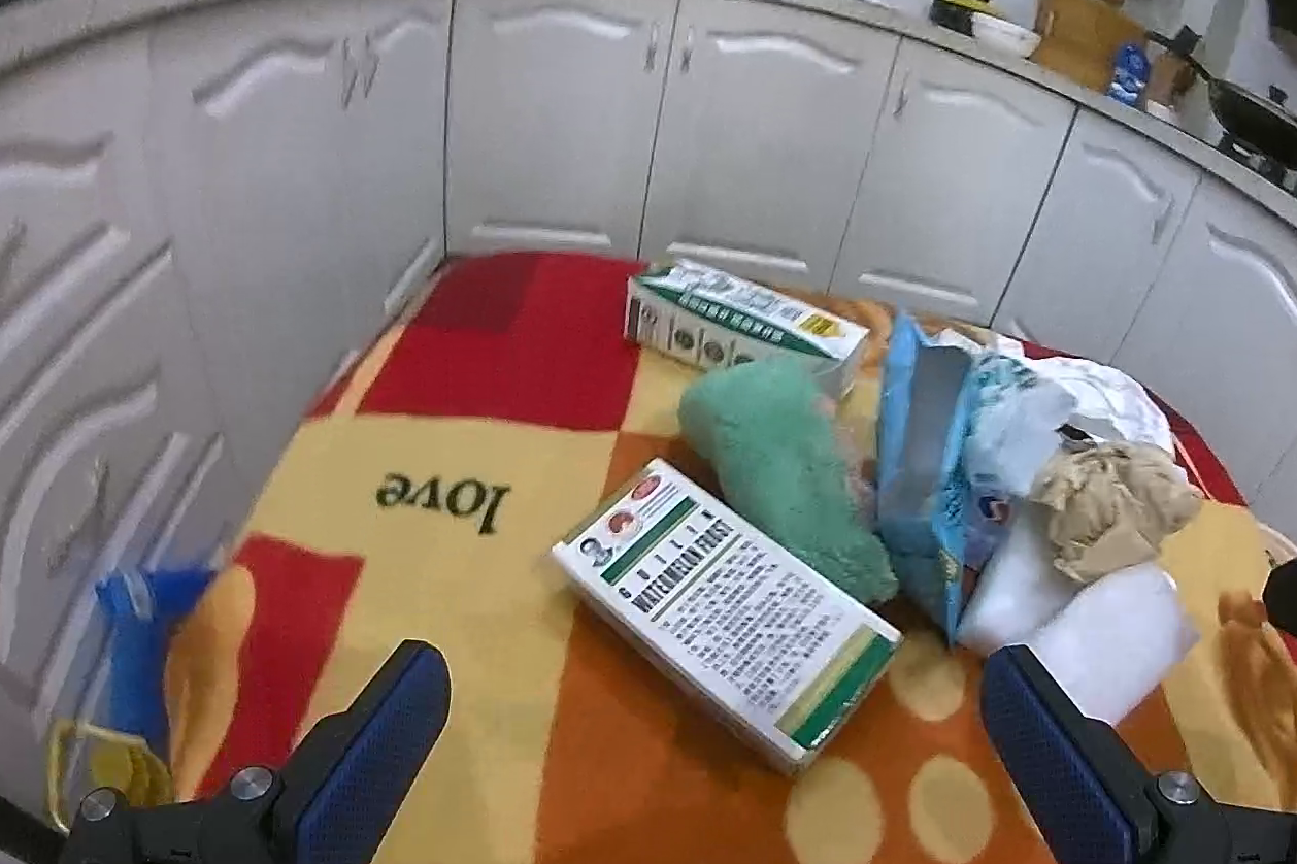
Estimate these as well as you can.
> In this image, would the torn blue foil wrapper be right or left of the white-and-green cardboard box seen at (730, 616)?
Right
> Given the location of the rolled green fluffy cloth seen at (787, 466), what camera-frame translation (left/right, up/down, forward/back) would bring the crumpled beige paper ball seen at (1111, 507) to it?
Left: 4.1 in, up: 0.5 in, forward: 1.7 in
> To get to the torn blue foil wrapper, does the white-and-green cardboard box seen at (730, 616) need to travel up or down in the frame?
Up
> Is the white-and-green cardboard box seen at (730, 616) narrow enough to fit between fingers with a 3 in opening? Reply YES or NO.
YES
